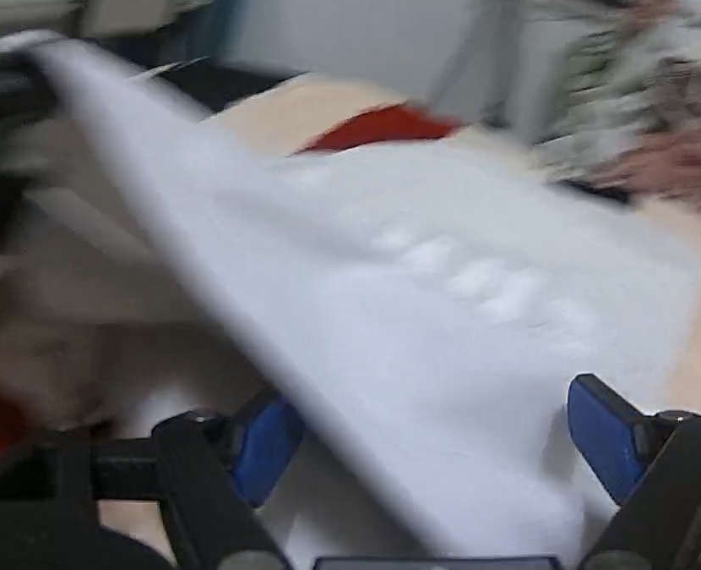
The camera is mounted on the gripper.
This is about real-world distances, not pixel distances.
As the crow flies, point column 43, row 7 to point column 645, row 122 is 1.304m.
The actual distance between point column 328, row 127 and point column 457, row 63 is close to 0.927m.
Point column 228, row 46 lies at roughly 1.827m from the camera.
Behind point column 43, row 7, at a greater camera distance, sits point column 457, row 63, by 0.213m.
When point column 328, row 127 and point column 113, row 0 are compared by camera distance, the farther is point column 113, row 0.
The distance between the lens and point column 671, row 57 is 1.000m.
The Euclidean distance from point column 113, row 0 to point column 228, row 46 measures 0.701m.
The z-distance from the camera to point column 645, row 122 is 1.090m.
